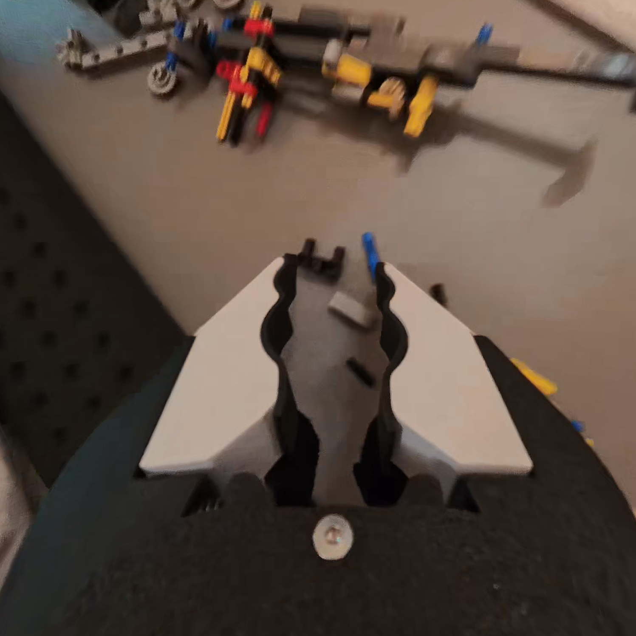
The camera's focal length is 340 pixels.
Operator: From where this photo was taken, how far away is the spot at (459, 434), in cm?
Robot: ~6.7 cm
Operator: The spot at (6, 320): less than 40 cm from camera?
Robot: Yes
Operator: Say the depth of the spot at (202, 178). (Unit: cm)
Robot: ~19.4 cm
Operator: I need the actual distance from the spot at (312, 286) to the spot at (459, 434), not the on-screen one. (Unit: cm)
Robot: ~12.0 cm
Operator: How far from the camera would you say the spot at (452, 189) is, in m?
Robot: ~0.161 m
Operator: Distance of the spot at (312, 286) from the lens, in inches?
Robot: ~6.9 in
